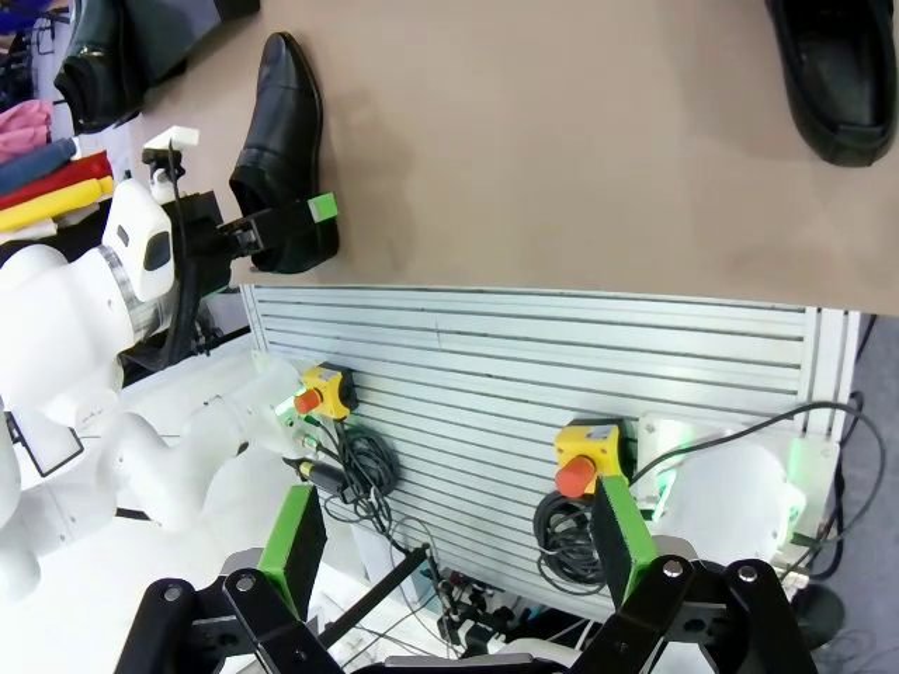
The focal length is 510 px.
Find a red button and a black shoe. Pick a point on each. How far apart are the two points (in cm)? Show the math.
Red button: pixel (579, 473), depth ≈ 55.1 cm
Black shoe: pixel (99, 80), depth ≈ 53.0 cm
Offset across the image ≈ 83.2 cm
Depth offset = 55.1 - 53.0 = 2.1 cm
Total distance = √(offset across the image² + depth offset²) = √(83.2² + 2.1²) = 83.2 cm
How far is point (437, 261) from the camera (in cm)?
49.6
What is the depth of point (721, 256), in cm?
33.6
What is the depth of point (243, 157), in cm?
48.7
